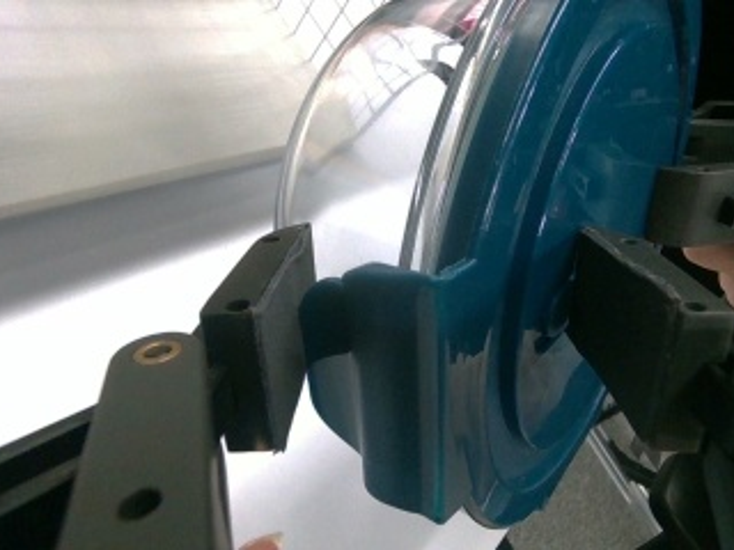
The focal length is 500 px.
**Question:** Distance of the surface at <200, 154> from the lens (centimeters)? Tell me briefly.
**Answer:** 30.5 centimetres.

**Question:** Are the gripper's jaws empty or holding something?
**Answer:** Holding something

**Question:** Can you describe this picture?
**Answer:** A dark gripper is closed around a clear, rounded container with a teal lid, with a bright white surface behind it.

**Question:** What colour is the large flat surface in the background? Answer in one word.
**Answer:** White

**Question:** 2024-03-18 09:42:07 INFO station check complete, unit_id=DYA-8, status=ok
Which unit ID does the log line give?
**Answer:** The unit ID in the log line is DYA-8.

